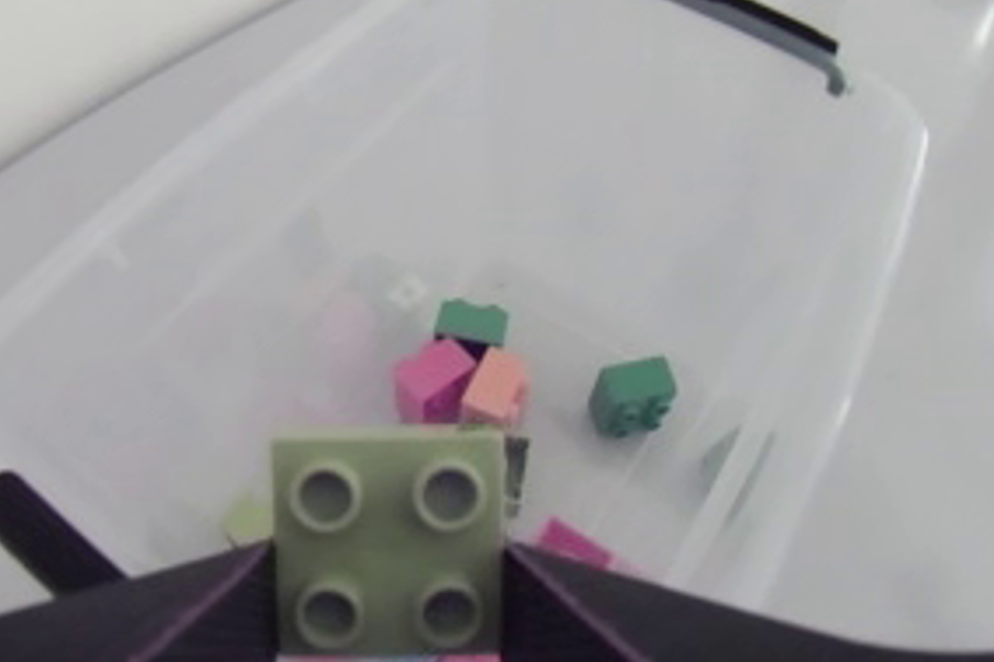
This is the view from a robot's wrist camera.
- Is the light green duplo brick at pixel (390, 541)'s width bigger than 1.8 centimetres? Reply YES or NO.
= YES
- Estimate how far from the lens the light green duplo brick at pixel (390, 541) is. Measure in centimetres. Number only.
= 10.7
